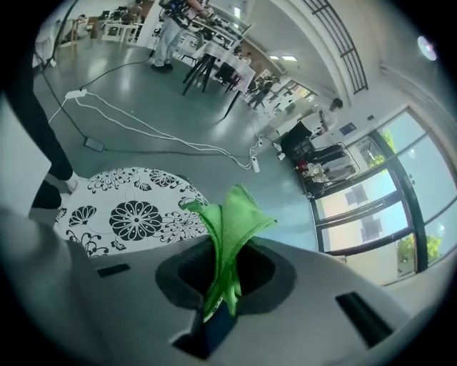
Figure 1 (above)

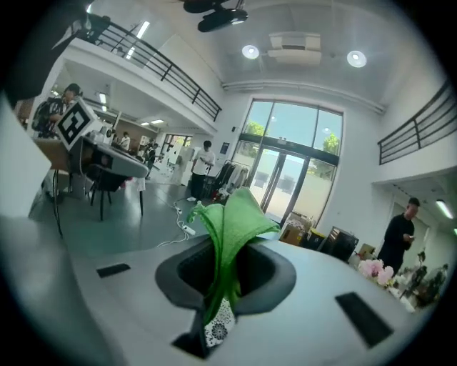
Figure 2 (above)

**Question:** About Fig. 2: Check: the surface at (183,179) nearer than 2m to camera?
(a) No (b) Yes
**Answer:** a

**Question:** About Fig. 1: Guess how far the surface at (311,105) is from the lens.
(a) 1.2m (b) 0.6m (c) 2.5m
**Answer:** c

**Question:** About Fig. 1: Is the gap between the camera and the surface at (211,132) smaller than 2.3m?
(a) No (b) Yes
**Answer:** b

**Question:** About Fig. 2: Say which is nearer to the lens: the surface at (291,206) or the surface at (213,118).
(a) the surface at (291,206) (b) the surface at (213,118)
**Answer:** a

